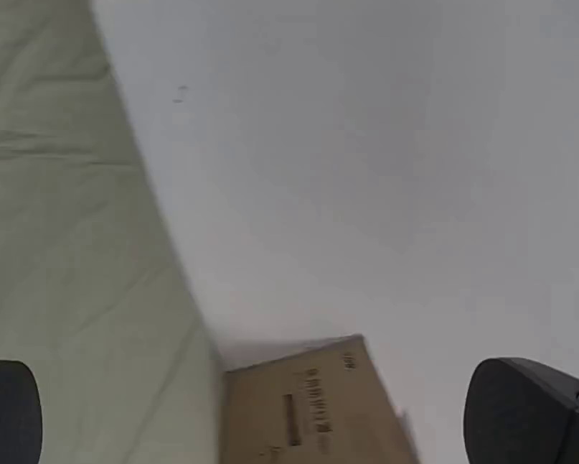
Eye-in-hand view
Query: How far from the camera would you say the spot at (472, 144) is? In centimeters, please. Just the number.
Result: 114.7
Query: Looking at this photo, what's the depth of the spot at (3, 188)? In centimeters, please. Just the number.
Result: 38.9
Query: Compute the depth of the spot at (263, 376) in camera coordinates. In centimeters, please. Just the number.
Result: 130.0
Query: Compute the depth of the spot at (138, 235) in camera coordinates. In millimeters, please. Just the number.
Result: 811
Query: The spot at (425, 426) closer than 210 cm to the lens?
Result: Yes
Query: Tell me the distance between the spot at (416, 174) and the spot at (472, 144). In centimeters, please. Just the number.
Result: 20.3
